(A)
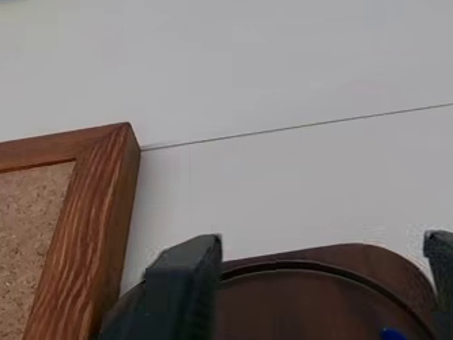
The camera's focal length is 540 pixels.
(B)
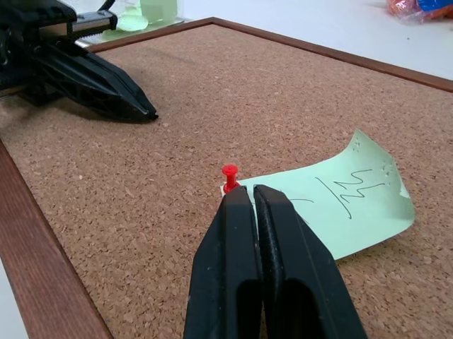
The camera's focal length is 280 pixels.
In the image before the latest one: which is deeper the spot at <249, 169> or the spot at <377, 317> the spot at <249, 169>
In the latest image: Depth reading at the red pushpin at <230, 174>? approx. 4.7 inches
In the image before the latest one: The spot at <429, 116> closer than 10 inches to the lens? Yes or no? yes
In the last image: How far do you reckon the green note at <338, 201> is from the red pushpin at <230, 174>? approx. 1.9 inches
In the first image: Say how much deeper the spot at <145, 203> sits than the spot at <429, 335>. approx. 2.8 inches
